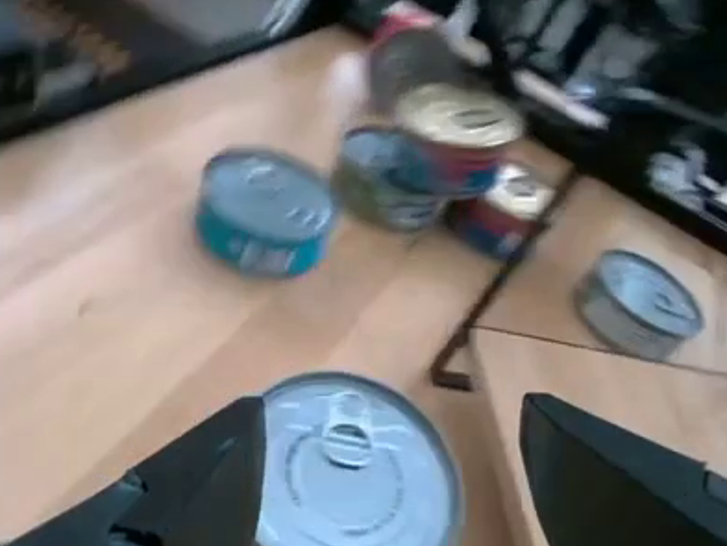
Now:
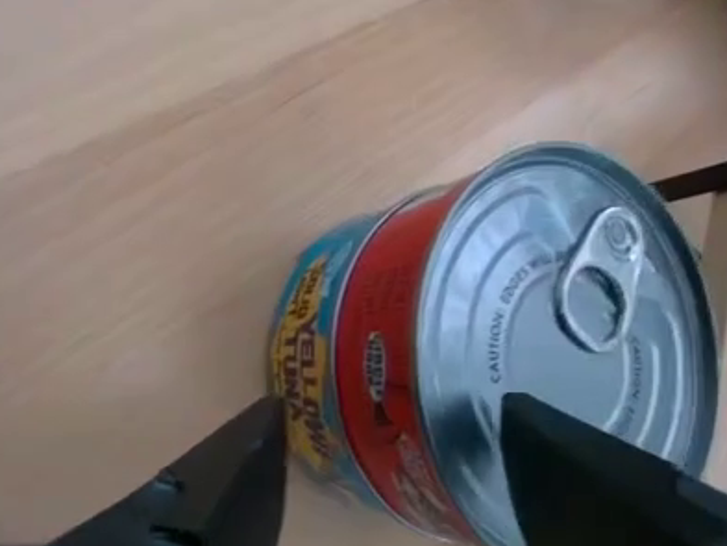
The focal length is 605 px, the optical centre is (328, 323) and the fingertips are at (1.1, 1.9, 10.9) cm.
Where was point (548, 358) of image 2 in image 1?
[330, 481]
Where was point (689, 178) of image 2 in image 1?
[450, 345]
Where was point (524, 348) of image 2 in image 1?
[311, 482]
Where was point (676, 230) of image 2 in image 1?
[388, 389]
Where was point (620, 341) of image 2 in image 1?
[374, 455]
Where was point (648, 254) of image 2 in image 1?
[375, 406]
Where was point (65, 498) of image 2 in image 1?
out of view
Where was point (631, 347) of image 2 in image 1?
[386, 455]
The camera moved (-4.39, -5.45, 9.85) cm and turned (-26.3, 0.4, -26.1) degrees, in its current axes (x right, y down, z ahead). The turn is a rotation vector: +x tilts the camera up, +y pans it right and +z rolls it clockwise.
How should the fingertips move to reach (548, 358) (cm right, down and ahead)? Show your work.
Match in image 1: (330, 481)
Lens distortion: small
With the camera's turn undone = (330, 481) rotated by (26.3, -0.4, 26.1) degrees = (320, 192)
Disparity in x = 320 - 548 = -228 px
Pixels from centre = 320 - 328 = -8 px
Depth = (focal length · move right - pixels from centre · move ahead) / disparity = (605 · (-4.39) - (-8) · 9.85) / (-228) = (-2655.95 - (-78.8)) / (-228) = -2577.15 / (-228) = 11.3 cm
Right of the camera = (x - centre x) · depth / focal length = (548 - 328) · 11.3 / 605 = 4.1 cm
Down from the camera = (y - centre y) · depth / focal length = (358 - 323) · 11.3 / 605 = 0.7 cm
Offset = (right, down, depth) - fingertips = (4.1, 0.7, 11.3) - (1.1, 1.9, 10.9) = (3.0, -1.2, 0.4) cm
Between the fingers? maybe
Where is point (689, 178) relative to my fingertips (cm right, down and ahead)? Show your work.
Match in image 1: (450, 345)
Lens distortion: small
With the camera's turn undone = (450, 345) rotated by (26.3, -0.4, 26.1) degrees = (496, 119)
Disparity in x = 496 - 689 = -193 px
Pixels from centre = 496 - 328 = 168 px
Depth = (focal length · move right - pixels from centre · move ahead) / disparity = (605 · (-4.39) - 168 · 9.85) / (-193) = (-2655.95 - 1654.8) / (-193) = -4310.75 / (-193) = 22.3 cm
Right of the camera ≈ 13.5 cm
Down from the camera ≈ -5.4 cm
Offset = (right, down, depth) - fingertips = (13.5, -5.4, 22.3) - (1.1, 1.9, 10.9) = (12.4, -7.3, 11.4) cm
Between the fingers? no
